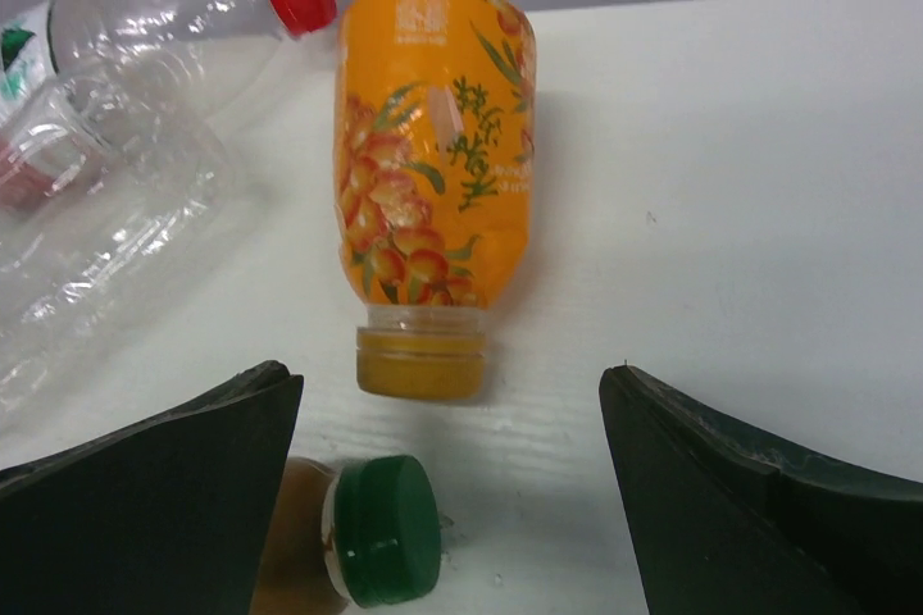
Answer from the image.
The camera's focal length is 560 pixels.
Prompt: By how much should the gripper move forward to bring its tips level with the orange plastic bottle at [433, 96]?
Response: Moving straight along its axis, the tool tip reaches the level of the orange plastic bottle at [433, 96] after 54 millimeters.

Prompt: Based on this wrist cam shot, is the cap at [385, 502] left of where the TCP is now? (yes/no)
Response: yes

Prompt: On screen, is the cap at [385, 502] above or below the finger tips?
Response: The cap at [385, 502] appears below the finger tips in the image.

